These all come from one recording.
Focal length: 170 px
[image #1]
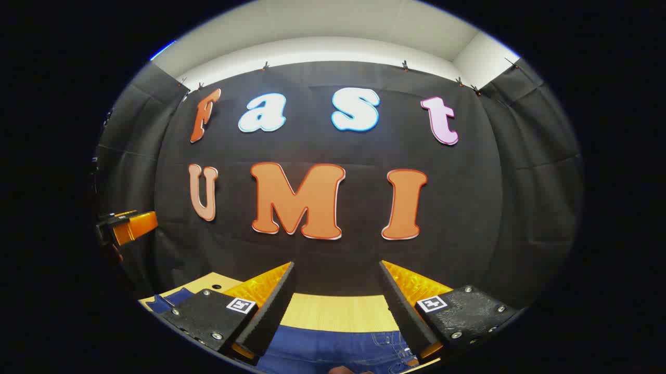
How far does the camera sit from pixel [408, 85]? 56.5 centimetres.
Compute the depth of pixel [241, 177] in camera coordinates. 58.0 centimetres.
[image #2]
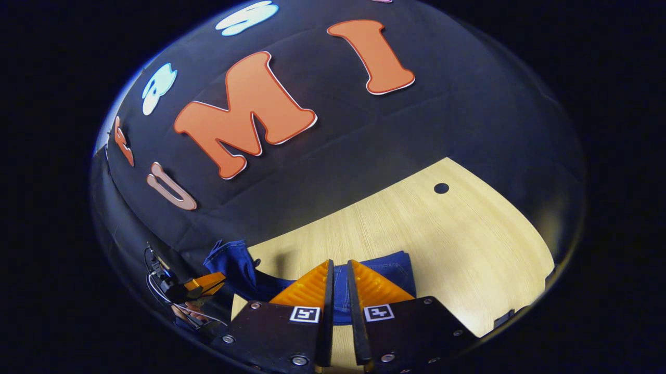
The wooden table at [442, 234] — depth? 37.4 centimetres.
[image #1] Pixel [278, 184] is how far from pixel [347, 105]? 43.7 centimetres.
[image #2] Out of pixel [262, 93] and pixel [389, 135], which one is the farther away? Pixel [389, 135].
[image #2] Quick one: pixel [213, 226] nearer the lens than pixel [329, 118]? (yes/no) No.
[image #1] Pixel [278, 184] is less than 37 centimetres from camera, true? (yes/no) No.
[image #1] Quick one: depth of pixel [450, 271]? 61.7 centimetres.
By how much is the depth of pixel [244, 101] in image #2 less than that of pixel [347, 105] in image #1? 26.8 centimetres.
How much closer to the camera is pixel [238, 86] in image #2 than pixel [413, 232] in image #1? 31.9 centimetres.
